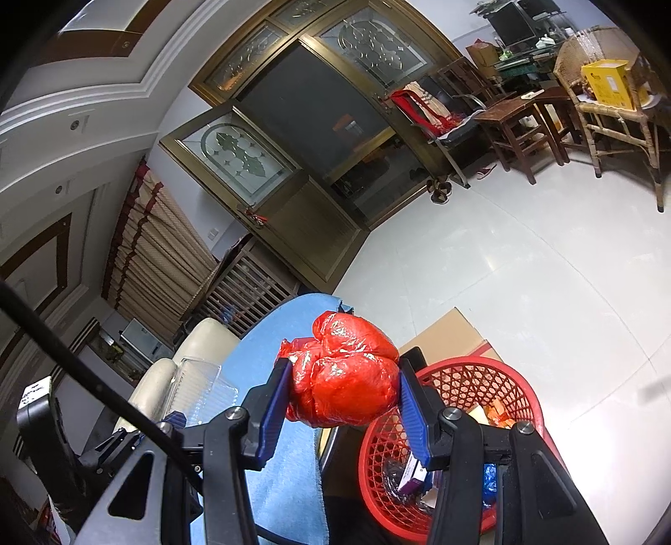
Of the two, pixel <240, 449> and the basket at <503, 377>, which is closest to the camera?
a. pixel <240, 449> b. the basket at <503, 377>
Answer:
a.
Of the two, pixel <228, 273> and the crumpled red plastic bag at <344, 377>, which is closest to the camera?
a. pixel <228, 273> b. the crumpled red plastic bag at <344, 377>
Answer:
b.
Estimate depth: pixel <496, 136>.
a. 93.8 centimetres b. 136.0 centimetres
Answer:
b.
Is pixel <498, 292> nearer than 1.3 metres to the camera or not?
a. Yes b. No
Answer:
a.
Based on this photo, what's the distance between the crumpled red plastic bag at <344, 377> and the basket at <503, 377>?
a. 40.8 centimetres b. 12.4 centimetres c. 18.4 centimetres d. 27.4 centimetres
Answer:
d.
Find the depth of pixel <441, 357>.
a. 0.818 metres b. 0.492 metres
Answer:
b.
